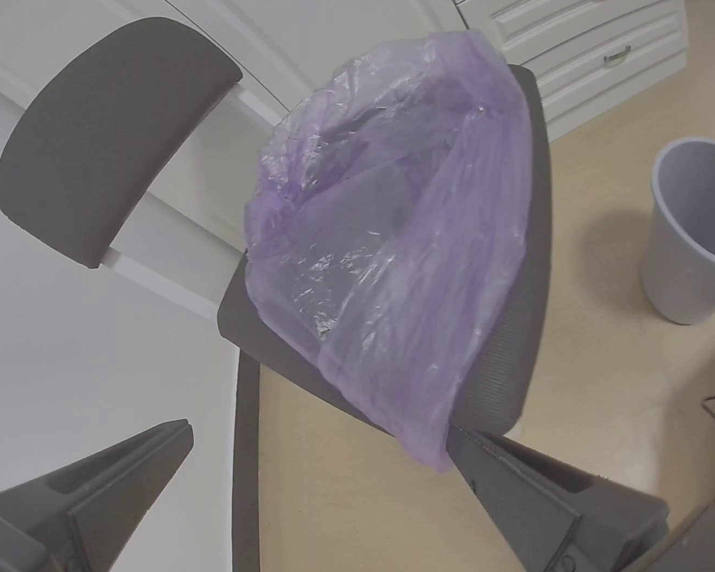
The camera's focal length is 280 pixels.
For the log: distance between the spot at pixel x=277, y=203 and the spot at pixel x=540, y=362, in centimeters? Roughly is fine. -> 53 centimetres
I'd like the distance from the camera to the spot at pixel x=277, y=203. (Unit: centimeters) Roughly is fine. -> 26 centimetres
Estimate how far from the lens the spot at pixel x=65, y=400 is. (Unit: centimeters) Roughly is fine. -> 37 centimetres
